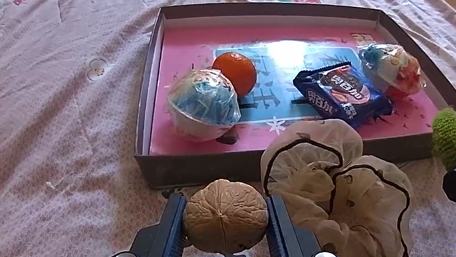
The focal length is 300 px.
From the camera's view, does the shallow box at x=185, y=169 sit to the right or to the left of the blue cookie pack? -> Left
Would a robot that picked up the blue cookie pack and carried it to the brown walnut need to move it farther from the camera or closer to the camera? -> Closer
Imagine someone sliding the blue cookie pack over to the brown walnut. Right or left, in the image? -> Left
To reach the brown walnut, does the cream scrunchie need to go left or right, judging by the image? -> Left
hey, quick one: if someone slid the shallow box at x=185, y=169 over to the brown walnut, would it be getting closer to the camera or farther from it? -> Closer
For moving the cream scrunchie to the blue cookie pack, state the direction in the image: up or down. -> Up
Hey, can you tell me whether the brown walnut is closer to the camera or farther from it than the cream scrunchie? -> Closer
